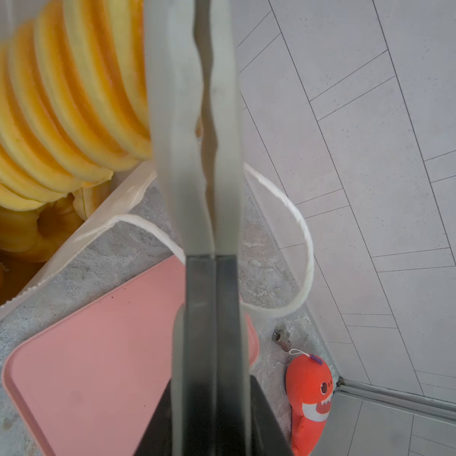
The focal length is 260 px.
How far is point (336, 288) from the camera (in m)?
0.66
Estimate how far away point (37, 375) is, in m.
0.32
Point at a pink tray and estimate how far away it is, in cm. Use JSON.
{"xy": [87, 376], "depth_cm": 35.4}
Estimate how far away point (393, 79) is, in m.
0.40
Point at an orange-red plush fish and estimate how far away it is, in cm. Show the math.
Position in the image: (310, 387)
Endpoints: (291, 406), (330, 402)
Apparent size = sqrt((330 - 291)^2 + (406 - 402)^2) = 39 px
Physical size ≈ 8.7 cm
Depth = focal length * physical size / apparent size = 260 * 8.7 / 39 = 58.0 cm
